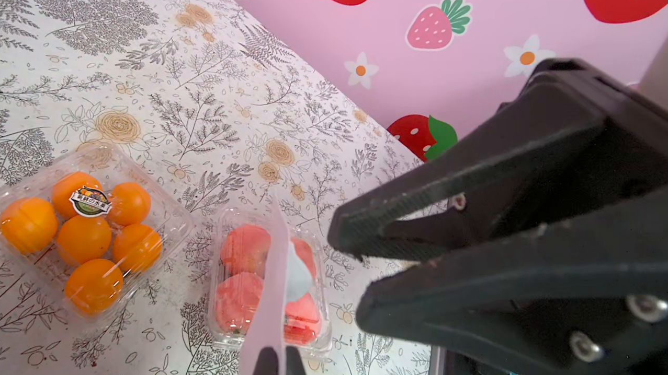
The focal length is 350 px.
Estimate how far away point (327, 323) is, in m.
0.28
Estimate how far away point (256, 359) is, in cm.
8.9
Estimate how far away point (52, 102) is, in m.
0.32
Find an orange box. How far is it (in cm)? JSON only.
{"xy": [81, 238], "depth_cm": 22.7}
